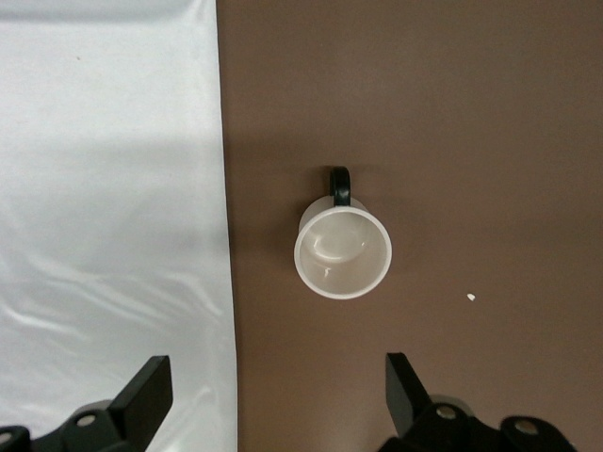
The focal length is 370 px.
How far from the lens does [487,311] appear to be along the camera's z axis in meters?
0.469

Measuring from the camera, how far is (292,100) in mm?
400

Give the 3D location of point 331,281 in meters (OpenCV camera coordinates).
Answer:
(0.030, 0.060, 0.407)

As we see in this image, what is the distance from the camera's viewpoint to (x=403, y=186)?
0.426 meters

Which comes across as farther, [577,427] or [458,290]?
[577,427]

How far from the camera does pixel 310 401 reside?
51.3 cm

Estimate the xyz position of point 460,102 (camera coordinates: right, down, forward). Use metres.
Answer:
(0.172, -0.138, 0.398)

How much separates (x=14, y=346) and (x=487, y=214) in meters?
0.640

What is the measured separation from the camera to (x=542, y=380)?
1.633 ft

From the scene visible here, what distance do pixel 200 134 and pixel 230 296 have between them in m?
0.203

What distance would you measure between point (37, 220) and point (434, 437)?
0.504 meters

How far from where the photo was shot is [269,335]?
19.05 inches

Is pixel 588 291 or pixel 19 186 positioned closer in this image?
pixel 19 186

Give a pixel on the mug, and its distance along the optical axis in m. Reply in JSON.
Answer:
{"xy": [342, 250], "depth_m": 0.444}

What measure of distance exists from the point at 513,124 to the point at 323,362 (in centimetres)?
37.4

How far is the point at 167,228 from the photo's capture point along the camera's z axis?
1.453 ft

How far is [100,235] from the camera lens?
44.6cm
